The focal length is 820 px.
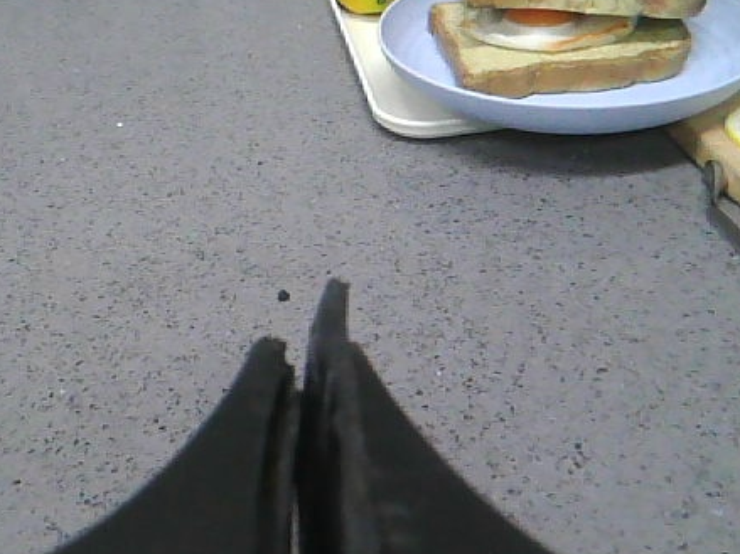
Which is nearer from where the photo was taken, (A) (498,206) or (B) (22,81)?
(A) (498,206)

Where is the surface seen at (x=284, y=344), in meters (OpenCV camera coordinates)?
(-0.013, 0.010, 0.122)

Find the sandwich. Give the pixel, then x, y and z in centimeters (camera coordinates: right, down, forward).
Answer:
(560, 49), at (10.8, -12.9, 47.1)

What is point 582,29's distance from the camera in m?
0.474

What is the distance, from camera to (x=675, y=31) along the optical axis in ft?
1.611

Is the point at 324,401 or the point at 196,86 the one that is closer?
the point at 324,401

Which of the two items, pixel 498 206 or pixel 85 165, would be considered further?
pixel 85 165

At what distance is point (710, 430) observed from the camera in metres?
0.311

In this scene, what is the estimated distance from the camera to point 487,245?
1.313 ft

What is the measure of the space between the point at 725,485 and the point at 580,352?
0.072 meters

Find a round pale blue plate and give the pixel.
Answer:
(585, 101)

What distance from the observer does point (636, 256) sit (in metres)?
0.390

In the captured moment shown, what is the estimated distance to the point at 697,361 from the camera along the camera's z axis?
33.8cm

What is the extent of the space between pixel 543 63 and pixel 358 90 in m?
0.131

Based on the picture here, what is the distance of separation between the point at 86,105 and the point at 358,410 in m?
0.499

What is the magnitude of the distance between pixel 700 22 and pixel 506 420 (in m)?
0.337

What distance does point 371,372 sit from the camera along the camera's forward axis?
4.30 inches

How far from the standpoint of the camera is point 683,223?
1.348ft

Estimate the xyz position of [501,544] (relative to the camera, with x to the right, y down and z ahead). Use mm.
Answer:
(11, 23, 73)
